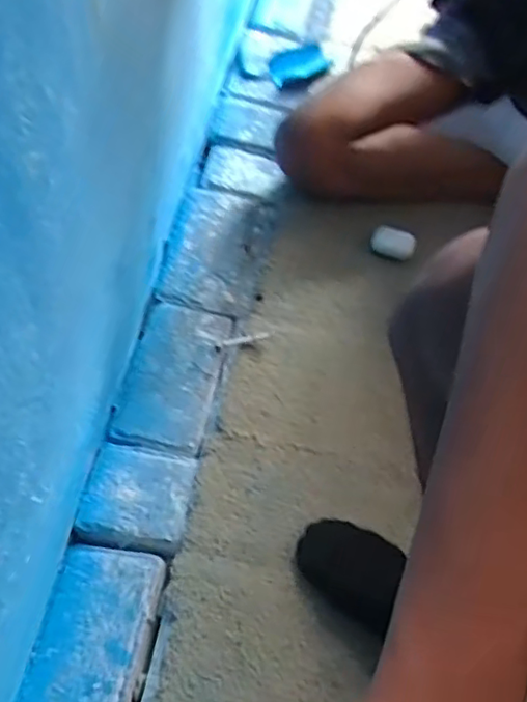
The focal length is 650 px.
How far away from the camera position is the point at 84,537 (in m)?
0.697

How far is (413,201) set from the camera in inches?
39.10

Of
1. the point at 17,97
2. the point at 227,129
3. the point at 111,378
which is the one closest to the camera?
the point at 17,97

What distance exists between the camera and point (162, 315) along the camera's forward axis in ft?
2.843

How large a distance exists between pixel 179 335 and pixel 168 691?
1.399 feet

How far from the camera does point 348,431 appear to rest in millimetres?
775

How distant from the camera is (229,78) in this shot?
1.110m

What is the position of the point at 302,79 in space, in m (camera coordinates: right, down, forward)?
(0.068, -0.470, 1.151)

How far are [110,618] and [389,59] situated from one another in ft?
2.820

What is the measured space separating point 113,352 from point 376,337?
1.114ft

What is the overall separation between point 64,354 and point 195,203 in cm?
43.3

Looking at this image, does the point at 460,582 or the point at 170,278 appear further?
the point at 170,278

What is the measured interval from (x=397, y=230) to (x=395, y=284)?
0.290ft

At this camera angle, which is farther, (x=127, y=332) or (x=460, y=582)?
(x=127, y=332)

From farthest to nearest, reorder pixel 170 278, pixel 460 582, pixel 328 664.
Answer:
pixel 170 278 > pixel 328 664 > pixel 460 582

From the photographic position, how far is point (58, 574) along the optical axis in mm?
681

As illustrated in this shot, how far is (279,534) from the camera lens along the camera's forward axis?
2.277 feet

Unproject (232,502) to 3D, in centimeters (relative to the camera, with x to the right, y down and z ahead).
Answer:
(-3.4, 16.9, 71.3)

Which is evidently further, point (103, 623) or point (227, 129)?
point (227, 129)

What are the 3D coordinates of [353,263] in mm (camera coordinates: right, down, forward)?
(130, -125, 940)

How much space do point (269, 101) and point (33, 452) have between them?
0.803 meters

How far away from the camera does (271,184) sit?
39.98 inches

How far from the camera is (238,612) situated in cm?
64.4
